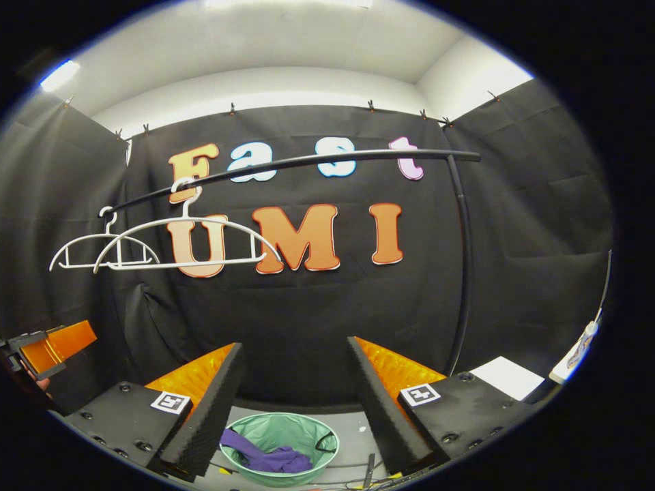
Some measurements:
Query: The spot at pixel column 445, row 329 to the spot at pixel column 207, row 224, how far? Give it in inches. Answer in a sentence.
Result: Measured point to point, the spot at pixel column 445, row 329 and the spot at pixel column 207, row 224 are 59.3in apart.
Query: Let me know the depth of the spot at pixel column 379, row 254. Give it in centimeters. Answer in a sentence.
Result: From where the picture was taken, the spot at pixel column 379, row 254 is about 105.2cm away.
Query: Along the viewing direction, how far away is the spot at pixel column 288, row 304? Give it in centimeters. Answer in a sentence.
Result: The spot at pixel column 288, row 304 is at a depth of 97.2cm.
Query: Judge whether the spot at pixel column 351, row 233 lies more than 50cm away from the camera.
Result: Yes.
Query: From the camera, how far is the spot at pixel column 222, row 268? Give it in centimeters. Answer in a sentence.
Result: From the lens, the spot at pixel column 222, row 268 is about 93.7cm away.
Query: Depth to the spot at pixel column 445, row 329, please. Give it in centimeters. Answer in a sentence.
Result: In this image, the depth of the spot at pixel column 445, row 329 is roughly 112.6cm.
